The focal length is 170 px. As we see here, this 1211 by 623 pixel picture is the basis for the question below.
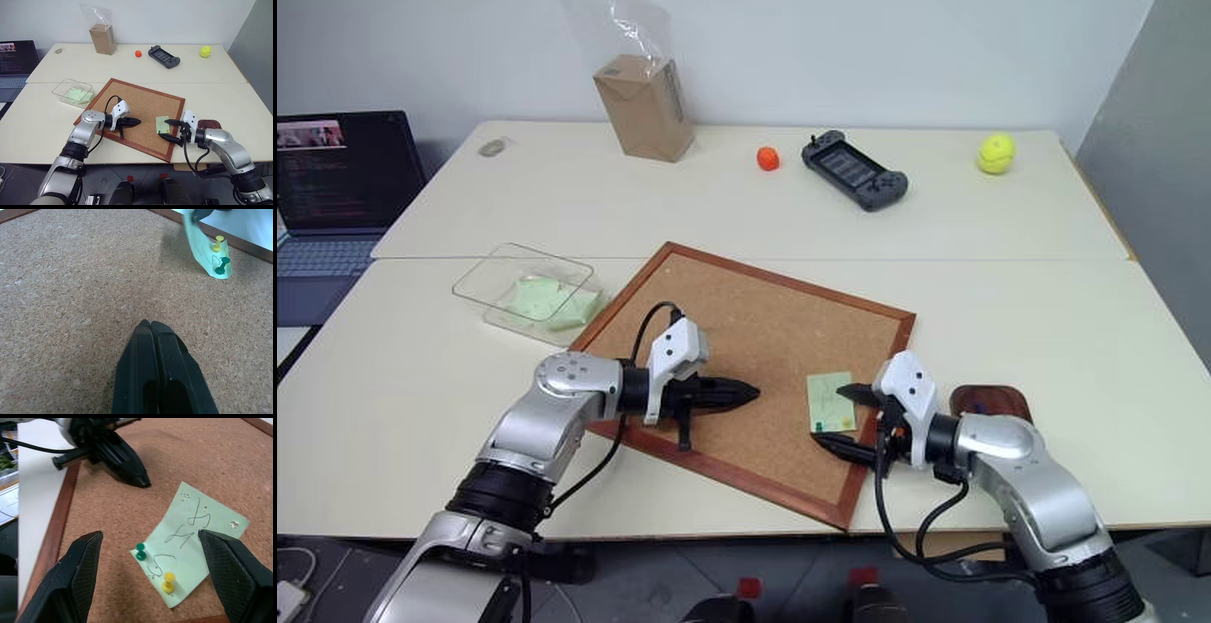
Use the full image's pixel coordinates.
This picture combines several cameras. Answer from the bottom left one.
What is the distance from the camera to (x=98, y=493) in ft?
0.620

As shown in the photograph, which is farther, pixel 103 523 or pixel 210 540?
pixel 103 523

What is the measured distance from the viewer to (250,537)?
0.125m

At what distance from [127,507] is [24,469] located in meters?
0.223

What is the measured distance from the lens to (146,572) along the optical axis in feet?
0.392

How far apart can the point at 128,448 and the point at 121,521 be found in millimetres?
84

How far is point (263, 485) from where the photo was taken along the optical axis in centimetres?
15.9

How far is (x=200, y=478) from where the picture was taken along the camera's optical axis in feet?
0.589

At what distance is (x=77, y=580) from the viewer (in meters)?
0.062

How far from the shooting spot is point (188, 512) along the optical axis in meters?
0.147

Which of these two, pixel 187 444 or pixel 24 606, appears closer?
pixel 24 606

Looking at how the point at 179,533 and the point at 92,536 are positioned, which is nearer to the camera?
the point at 92,536

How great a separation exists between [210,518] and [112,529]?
0.273ft

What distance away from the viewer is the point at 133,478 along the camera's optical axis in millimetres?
179

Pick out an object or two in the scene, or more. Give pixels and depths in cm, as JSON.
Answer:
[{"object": "flat green note", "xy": [192, 546], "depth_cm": 12.7}]

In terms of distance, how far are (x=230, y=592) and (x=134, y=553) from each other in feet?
0.242

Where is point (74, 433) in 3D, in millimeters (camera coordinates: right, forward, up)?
(-65, 184, 96)

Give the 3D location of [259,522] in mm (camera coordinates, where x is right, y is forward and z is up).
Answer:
(101, 132, -2)
